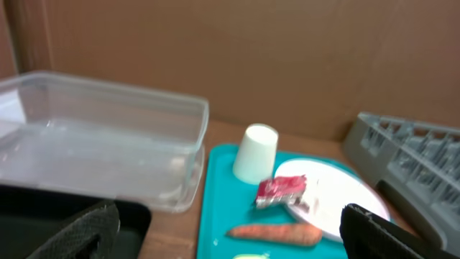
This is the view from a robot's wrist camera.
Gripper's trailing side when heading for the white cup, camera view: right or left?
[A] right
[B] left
[B] left

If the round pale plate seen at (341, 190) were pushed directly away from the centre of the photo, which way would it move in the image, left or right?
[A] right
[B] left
[A] right

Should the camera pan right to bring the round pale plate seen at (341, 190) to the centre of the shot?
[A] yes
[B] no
[A] yes

